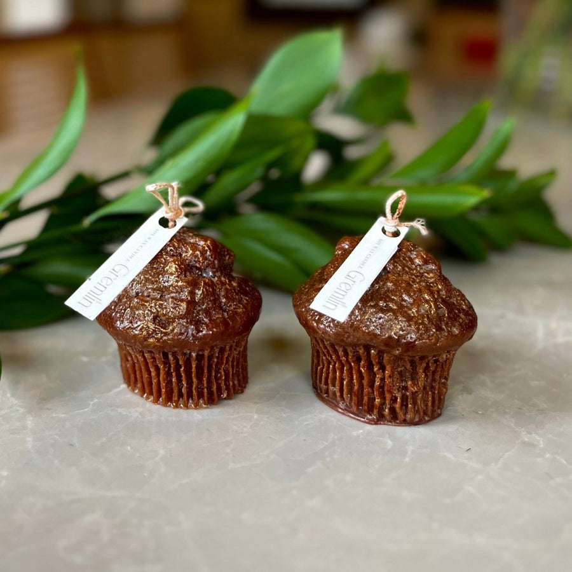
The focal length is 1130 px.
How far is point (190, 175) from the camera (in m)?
0.516
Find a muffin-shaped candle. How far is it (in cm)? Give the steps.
Position in the image: (388, 339)
Edges: (353, 417), (426, 253)
Size in pixels = sqrt((426 - 353)^2 + (417 - 253)^2) = 180 px
Real size ≈ 7.4 cm
Distance from the camera = focal length * real size / size in pixels = 1130 * 7.4 / 180 = 46.5 cm
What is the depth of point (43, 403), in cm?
48.6
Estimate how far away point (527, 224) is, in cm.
65.2
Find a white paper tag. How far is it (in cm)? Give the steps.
Position in the image: (122, 267)
Edges: (77, 311), (185, 217)
Size in pixels = sqrt((185 - 77)^2 + (311 - 217)^2) = 143 px
Real size ≈ 6.0 cm
Distance from the camera = focal length * real size / size in pixels = 1130 * 6.0 / 143 = 47.4 cm
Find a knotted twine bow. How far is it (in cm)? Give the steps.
Position in the image: (175, 201)
Edges: (147, 185), (197, 213)
Size in pixels = sqrt((197 - 147)^2 + (213 - 185)^2) = 57 px
Real size ≈ 2.5 cm
Distance from the camera = focal length * real size / size in pixels = 1130 * 2.5 / 57 = 49.6 cm
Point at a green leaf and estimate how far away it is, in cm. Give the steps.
Position in the image: (379, 197)
Edges: (295, 199), (487, 195)
Size in pixels = sqrt((487 - 295)^2 + (199 - 195)^2) = 192 px
Real size ≈ 9.4 cm
Distance from the camera = focal length * real size / size in pixels = 1130 * 9.4 / 192 = 55.3 cm
